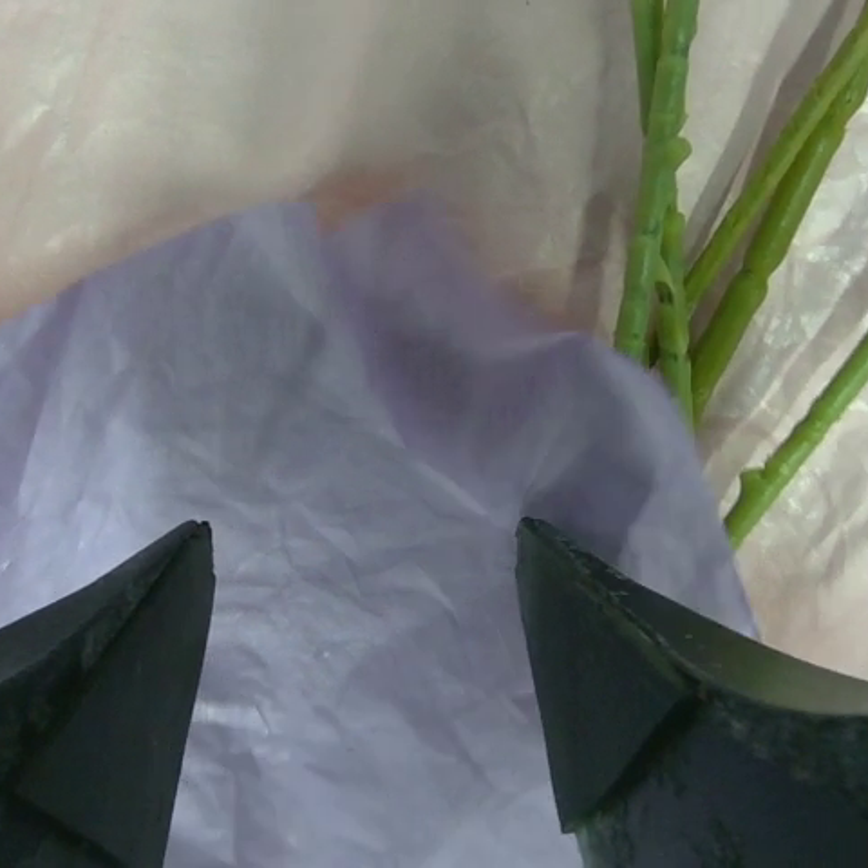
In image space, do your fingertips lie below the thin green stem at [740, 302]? Yes.
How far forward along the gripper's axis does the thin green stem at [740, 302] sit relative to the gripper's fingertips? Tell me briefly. The thin green stem at [740, 302] is 2.3 centimeters ahead.
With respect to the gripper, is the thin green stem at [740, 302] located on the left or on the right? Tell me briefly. That's right.
